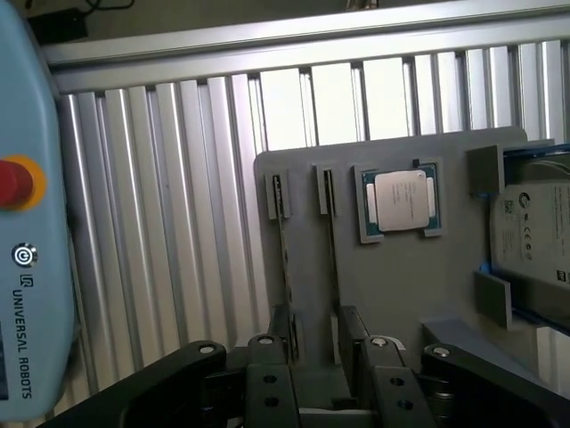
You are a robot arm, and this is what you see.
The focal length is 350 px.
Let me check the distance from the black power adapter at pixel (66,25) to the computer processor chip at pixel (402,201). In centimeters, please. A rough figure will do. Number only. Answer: 130
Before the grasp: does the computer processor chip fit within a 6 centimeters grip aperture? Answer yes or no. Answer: Yes.
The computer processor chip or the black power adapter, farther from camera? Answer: black power adapter
